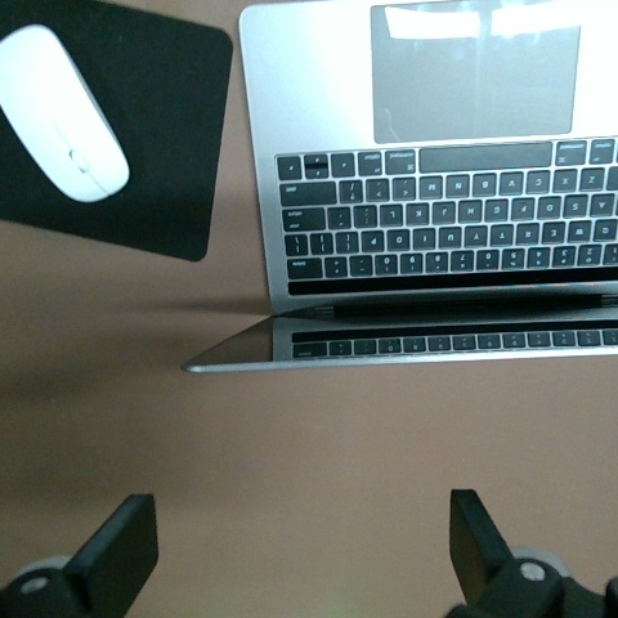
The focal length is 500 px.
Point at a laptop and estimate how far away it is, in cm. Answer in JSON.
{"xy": [469, 157], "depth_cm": 34.6}
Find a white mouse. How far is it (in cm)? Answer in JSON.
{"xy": [45, 99], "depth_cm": 32.4}
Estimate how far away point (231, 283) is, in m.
0.390
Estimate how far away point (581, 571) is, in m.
0.486
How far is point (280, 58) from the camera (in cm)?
32.6
